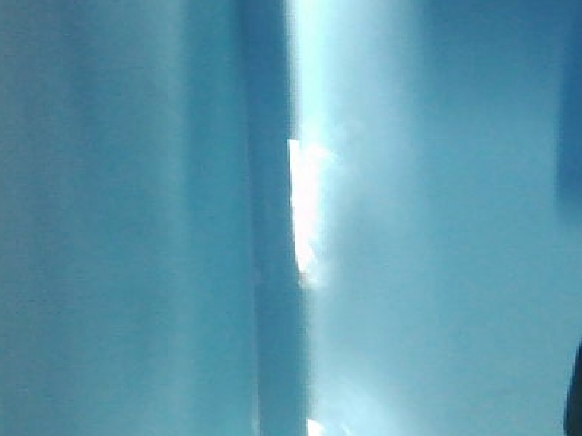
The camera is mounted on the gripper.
The distance from the camera to the point at x=447, y=406 comes out to 6.4 inches.
In this image, the depth of the point at x=431, y=433 is roughly 6.5 inches.
Subtracting the depth of the point at x=56, y=153 from that of the point at x=347, y=181 gives 2.2 inches.
The estimated distance from the point at x=457, y=292 to the point at x=143, y=113 is 3.2 inches.
The depth of the point at x=143, y=113 is 5.1 inches.
The point at x=457, y=292 has a depth from the camera of 6.4 inches.
